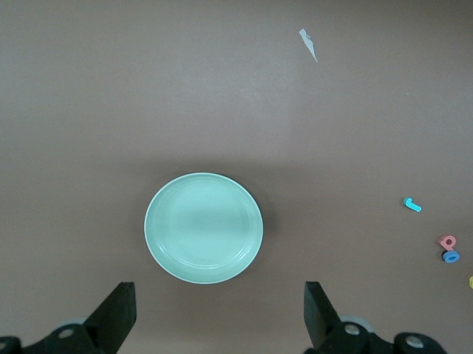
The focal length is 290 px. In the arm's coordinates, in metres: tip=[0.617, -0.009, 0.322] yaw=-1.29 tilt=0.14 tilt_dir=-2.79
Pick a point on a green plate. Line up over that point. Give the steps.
Green plate: pixel (204, 220)
Going straight down, the gripper lands at: (230, 172)
Error right in the image ≈ -0.047 m
Error up in the image ≈ -0.083 m
Image right, in the arm's axes = (cos(yaw), sin(yaw)) = (cos(-1.29), sin(-1.29)) = (0.277, -0.961)
Image up, in the arm's axes = (-sin(yaw), cos(yaw)) = (0.961, 0.277)
Move = error right × image right + error up × image up = -0.047 × (0.277, -0.961) + (-0.083) × (0.961, 0.277) = (-0.093, 0.022) m
Goal = tip + move = (0.617, -0.009) + (-0.093, 0.022) = (0.524, 0.013) m
Length of the move = √((-0.093)² + 0.022²) = 0.096 m
Lined up to begin with (within 0.02 m)? 0.096 ≥ 0.02, so no
